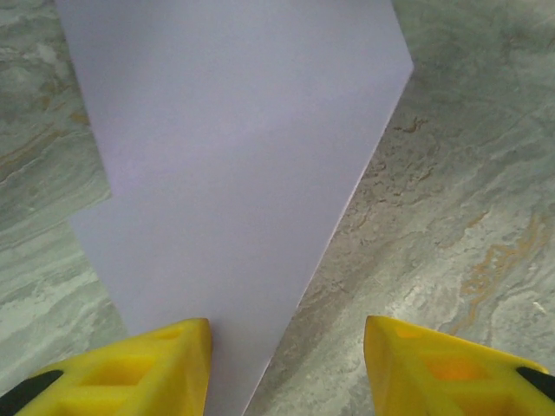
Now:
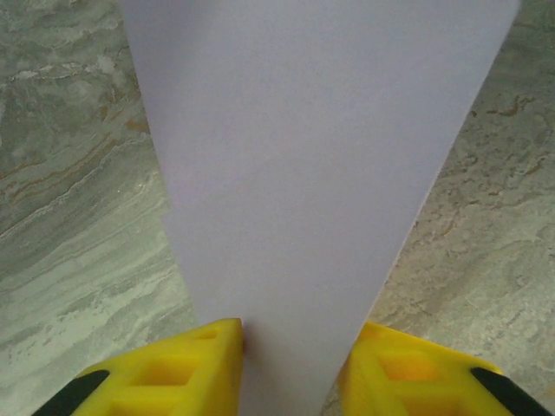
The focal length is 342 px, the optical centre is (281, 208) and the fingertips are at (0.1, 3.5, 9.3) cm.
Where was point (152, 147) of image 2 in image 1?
[94, 141]
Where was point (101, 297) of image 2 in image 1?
[42, 286]
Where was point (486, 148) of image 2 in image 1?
[392, 157]
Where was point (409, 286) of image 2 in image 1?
[331, 269]
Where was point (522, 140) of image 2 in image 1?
[418, 153]
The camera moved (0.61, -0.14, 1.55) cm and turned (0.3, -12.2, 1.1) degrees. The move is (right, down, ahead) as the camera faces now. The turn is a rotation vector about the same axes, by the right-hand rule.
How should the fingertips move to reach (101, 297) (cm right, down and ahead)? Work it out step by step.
Match in image 1: (42, 286)
Lens distortion: small
Without the rotation = (42, 286) rotated by (-0.3, 12.2, -1.1) degrees = (139, 283)
Parallax in x = 139 - 101 = 38 px
Pixels from centre = 139 - 281 = -142 px
Depth = (focal length * move right - pixels from centre * move ahead) / parallax = (342 * 0.61 - (-142) * 1.55) / 38 = (208.62 - (-220.1)) / 38 = 428.72 / 38 = 11.3 cm
Right of the camera ≈ -6.1 cm
Down from the camera ≈ 3.0 cm
Offset = (right, down, depth) - fingertips = (-6.1, 3.0, 11.3) - (0.1, 3.5, 9.3) = (-6.2, -0.5, 2.0) cm
Would closing now pinch that exact spot? no
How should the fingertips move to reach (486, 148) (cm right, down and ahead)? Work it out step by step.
Match in image 1: (392, 157)
Lens distortion: small
Without the rotation = (392, 157) rotated by (-0.3, 12.2, -1.1) degrees = (479, 151)
Parallax in x = 479 - 486 = -7 px, too small to triangulate
Depth ≈ 11.3 cm
Right of the camera = (x - centre x) * depth / focal length = (486 - 281) * 11.3 / 342 = 6.8 cm
Down from the camera = (y - centre y) * depth / focal length = (148 - 208) * 11.3 / 342 = -2.0 cm
Offset = (right, down, depth) - fingertips = (6.8, -2.0, 11.3) - (0.1, 3.5, 9.3) = (6.7, -5.5, 2.0) cm
Would closing now pinch that exact spot? no
